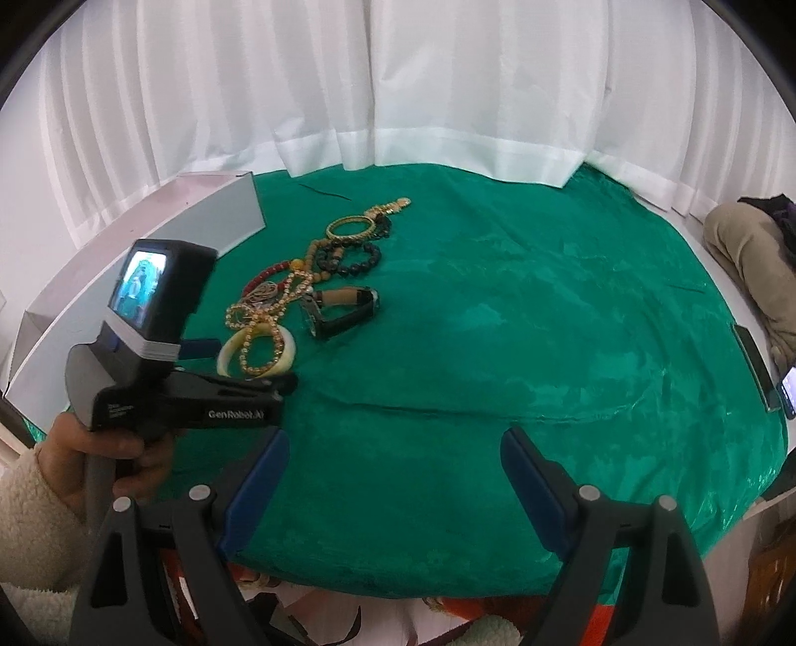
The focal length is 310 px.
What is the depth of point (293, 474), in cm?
19.1
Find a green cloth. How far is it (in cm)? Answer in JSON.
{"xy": [565, 312], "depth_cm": 27.6}
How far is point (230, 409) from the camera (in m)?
0.154
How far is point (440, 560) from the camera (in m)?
0.150
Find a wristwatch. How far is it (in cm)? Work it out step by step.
Pixel: (363, 299)
Edge pixels: (306, 319), (378, 296)
Size in pixels = sqrt((378 - 306)**2 + (319 - 296)**2) = 76 px
Actual size ~ 6.9 cm
Depth = focal length * actual size / size in pixels = 310 * 6.9 / 76 = 28.1 cm
